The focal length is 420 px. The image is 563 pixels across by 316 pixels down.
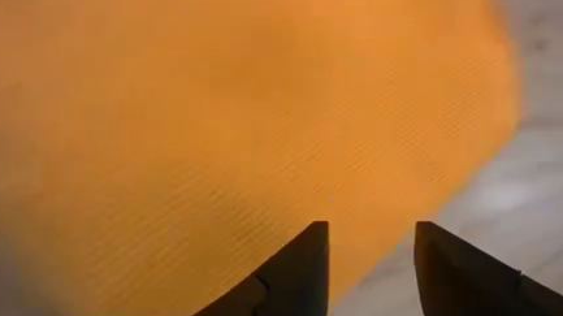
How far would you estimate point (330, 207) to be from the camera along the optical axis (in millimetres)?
149

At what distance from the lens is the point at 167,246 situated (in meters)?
0.123

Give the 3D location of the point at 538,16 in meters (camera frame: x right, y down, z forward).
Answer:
(0.162, -0.090, 0.248)

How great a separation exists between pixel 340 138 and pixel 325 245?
0.215 feet

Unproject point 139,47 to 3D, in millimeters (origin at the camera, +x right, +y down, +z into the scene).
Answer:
(-38, -30, 120)

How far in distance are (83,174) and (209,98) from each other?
0.039 metres

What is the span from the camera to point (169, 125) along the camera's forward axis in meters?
0.123

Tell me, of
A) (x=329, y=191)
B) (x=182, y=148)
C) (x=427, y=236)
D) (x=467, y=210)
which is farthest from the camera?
(x=467, y=210)

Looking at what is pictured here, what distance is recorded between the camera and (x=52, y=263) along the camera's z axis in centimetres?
10.9

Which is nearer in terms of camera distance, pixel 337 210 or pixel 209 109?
pixel 209 109

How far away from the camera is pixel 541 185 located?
24.6cm

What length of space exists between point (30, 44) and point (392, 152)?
0.399 ft

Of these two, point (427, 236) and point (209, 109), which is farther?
point (209, 109)

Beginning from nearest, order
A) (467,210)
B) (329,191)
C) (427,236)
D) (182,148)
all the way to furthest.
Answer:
(427,236), (182,148), (329,191), (467,210)

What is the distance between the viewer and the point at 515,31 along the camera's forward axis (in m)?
0.231

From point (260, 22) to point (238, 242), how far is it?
0.231 ft

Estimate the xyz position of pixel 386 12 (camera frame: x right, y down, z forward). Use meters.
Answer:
(0.043, -0.060, 0.169)

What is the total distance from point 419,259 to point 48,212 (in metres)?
0.090

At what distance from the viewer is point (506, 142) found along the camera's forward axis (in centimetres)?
22.2

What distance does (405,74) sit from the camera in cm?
17.3

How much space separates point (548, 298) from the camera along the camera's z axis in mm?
59

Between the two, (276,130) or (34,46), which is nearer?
(34,46)

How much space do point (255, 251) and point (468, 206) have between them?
0.400 feet
